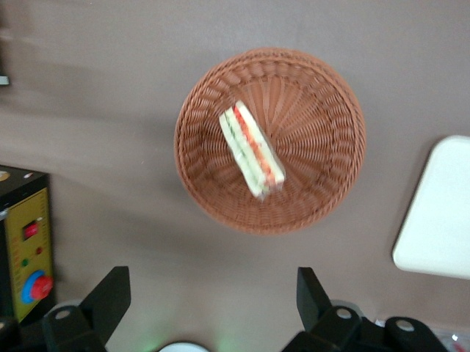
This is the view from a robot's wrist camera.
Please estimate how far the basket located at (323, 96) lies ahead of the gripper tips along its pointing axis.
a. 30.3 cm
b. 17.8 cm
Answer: a
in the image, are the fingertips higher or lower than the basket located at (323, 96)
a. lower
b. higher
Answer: a
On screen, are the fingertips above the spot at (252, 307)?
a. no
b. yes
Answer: b
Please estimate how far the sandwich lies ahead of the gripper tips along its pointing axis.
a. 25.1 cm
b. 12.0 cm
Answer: a
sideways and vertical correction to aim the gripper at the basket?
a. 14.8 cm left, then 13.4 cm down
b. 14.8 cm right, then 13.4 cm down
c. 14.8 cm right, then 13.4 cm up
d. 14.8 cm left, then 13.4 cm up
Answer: c
